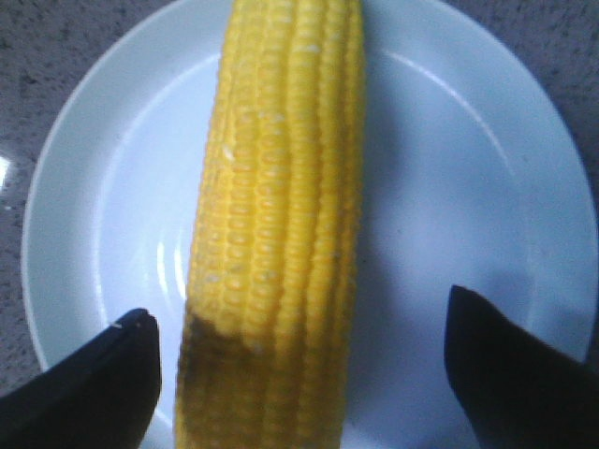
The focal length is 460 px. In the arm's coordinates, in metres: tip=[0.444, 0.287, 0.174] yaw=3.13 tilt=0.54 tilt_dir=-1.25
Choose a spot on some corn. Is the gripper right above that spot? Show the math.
Corn: at (260, 378)
Going straight down, the gripper lands at: (308, 340)
Offset right in the picture ≈ -0.011 m
Offset up in the picture ≈ -0.008 m
Picture right, in the arm's axes = (cos(yaw), sin(yaw)) = (cos(3.13), sin(3.13)) = (-1.000, 0.012)
Picture up, in the arm's axes = (-sin(yaw), cos(yaw)) = (-0.012, -1.000)
Move = offset right * picture right + offset up * picture up = -0.011 * (-1.000, 0.012) + (-0.008) * (-0.012, -1.000) = (0.011, 0.008) m
Goal = tip + move = (0.444, 0.287) + (0.011, 0.008) = (0.455, 0.295) m
Length of the move = sqrt(0.011^2 + 0.008^2) = 0.014 m
Lined up (within 0.02 m)? 0.014 < 0.02, so yes
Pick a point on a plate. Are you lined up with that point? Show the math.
Plate: at (477, 196)
Going straight down, the gripper lands at: (308, 340)
Offset right in the picture ≈ 0.050 m
Offset up in the picture ≈ 0.041 m
Picture right, in the arm's axes = (cos(yaw), sin(yaw)) = (cos(3.13), sin(3.13)) = (-1.000, 0.012)
Picture up, in the arm's axes = (-sin(yaw), cos(yaw)) = (-0.012, -1.000)
Move = offset right * picture right + offset up * picture up = 0.050 * (-1.000, 0.012) + 0.041 * (-0.012, -1.000) = (-0.050, -0.040) m
Goal = tip + move = (0.444, 0.287) + (-0.050, -0.040) = (0.394, 0.247) m
Length of the move = sqrt((-0.050)^2 + (-0.040)^2) = 0.064 m
Lined up (within 0.02 m)? 0.064 >= 0.02, so no
